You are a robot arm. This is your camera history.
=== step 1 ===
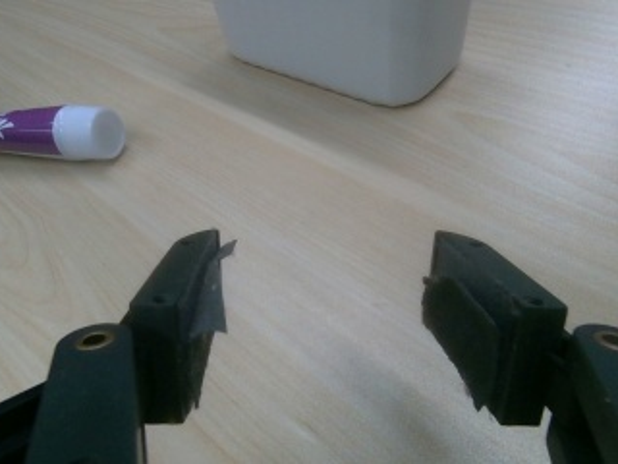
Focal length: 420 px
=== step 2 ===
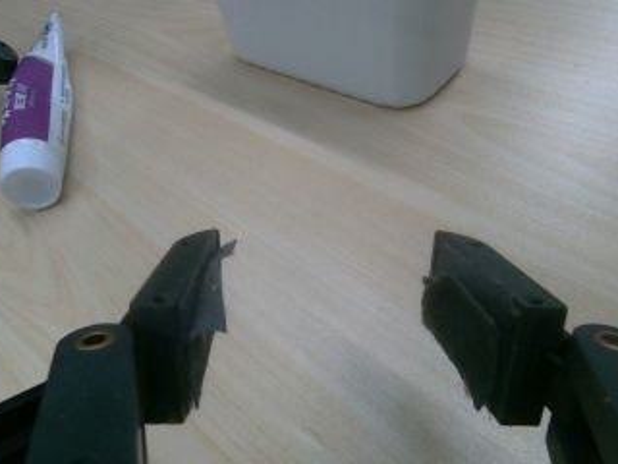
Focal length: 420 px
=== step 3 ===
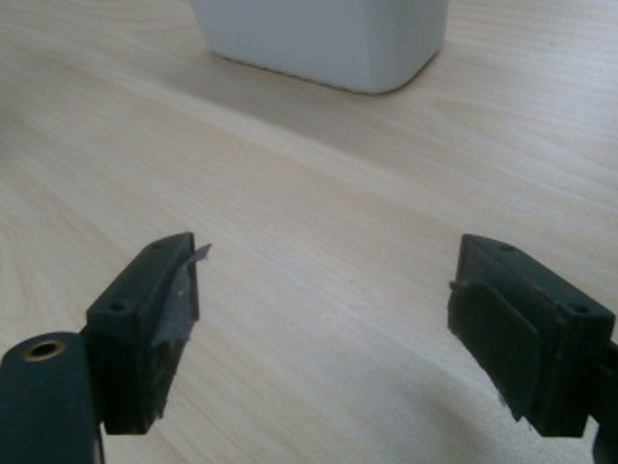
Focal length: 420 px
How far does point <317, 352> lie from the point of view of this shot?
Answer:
13.9 centimetres
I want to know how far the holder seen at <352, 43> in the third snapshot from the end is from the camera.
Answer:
20.7 centimetres
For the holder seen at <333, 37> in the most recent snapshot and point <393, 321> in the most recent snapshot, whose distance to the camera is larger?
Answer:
the holder seen at <333, 37> in the most recent snapshot
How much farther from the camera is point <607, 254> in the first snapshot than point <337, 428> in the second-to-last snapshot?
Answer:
2.8 centimetres
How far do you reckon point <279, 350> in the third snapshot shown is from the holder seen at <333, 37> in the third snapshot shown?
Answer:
14.5 centimetres
